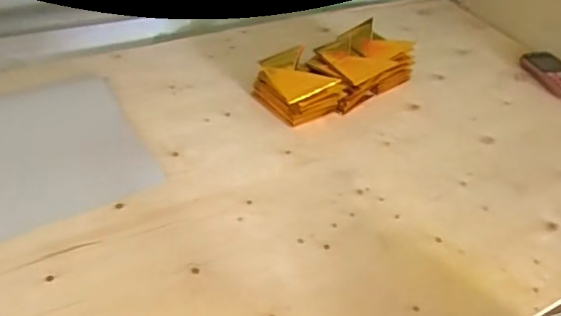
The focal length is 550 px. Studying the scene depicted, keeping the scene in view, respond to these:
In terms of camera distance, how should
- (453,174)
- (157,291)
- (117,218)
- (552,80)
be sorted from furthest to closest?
(552,80), (453,174), (117,218), (157,291)

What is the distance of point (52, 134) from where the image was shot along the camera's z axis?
27.02 inches

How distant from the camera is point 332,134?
74.5 centimetres

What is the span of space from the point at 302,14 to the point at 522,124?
47.2cm

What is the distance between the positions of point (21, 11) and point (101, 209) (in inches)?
14.98

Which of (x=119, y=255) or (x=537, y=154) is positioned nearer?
(x=119, y=255)

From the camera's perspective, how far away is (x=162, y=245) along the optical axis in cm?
56.6

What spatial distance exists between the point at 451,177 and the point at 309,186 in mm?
192

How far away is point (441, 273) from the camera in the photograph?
22.72 inches

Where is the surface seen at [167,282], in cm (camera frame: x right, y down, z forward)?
(-11.0, 12.2, 53.2)

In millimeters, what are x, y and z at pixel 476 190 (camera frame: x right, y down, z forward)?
(247, 41, 689)

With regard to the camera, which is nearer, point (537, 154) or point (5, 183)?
point (5, 183)

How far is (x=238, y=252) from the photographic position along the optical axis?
56.8 centimetres

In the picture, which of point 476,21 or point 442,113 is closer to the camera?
point 442,113

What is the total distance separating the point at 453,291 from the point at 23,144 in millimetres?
525

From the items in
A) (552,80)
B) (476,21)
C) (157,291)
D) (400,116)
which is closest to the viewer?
(157,291)

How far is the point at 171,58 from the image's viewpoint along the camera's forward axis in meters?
0.855

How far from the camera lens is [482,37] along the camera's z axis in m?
1.045

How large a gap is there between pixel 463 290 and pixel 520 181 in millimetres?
223

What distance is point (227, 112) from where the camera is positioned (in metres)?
0.763

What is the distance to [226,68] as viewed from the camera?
0.852 meters

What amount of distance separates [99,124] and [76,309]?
280mm

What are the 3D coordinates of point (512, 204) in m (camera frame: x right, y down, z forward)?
(0.287, 0.058, 0.676)
